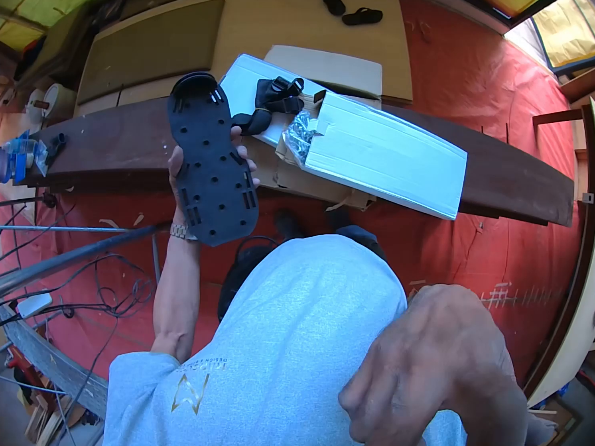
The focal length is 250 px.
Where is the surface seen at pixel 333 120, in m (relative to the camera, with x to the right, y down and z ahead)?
(0.063, -0.179, 0.400)

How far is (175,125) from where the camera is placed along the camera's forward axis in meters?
0.34

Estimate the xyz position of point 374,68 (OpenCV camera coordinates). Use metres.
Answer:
(0.175, -0.346, 0.448)

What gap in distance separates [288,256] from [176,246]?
0.674 ft

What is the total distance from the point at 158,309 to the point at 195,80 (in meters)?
0.41

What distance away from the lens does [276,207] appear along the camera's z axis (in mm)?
1431

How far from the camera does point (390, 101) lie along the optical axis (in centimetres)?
113.0

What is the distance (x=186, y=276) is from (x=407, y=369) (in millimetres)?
395

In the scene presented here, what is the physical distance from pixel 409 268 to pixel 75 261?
5.388 feet

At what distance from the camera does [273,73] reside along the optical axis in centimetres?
41.8

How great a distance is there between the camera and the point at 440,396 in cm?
7.3

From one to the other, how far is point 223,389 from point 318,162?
357 millimetres

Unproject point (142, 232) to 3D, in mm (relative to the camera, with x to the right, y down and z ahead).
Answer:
(-607, 34, 822)

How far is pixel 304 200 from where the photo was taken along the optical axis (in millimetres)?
1264

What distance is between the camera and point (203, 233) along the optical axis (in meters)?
0.38

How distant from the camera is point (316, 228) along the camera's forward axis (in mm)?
1323

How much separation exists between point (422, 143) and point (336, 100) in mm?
182

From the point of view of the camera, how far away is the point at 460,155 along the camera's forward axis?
410 millimetres
